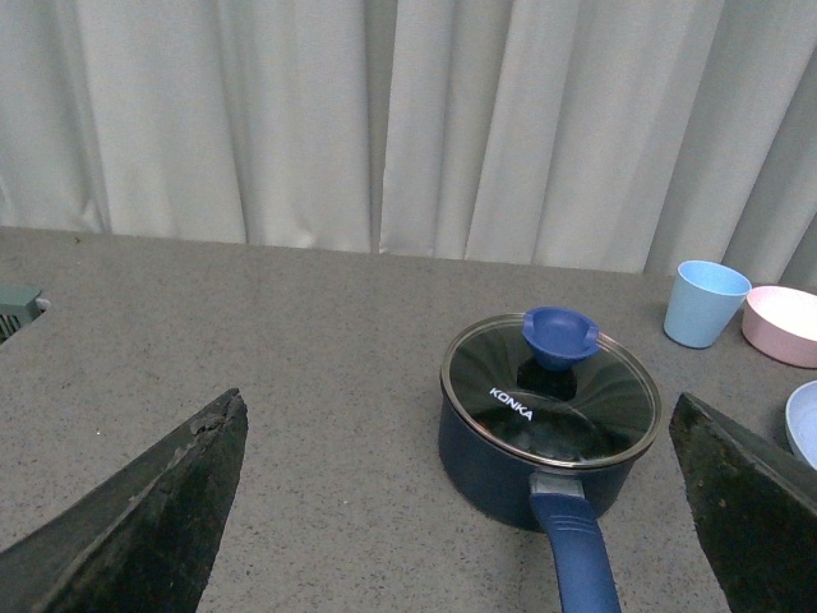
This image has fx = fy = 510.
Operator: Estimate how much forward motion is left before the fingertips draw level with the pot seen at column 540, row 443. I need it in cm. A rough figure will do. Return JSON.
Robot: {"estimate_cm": 17}
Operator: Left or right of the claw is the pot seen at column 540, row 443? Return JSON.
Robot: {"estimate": "right"}
